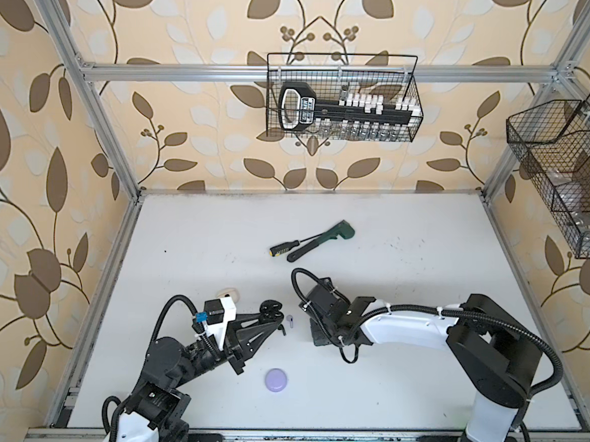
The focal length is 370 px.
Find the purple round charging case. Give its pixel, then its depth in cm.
(276, 379), 84.7 cm
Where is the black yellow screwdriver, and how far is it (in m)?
(277, 249), 1.052 m
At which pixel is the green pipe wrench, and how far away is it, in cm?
(344, 230), 110.9 cm
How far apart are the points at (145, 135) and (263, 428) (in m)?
0.85
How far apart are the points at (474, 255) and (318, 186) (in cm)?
52.0
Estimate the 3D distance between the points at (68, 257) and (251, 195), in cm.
55.0
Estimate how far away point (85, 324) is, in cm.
98.6
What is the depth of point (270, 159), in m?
1.16
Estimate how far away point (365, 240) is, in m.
1.11
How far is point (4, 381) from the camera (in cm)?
71.7
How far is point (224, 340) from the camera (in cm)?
62.5
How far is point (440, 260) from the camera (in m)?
1.06
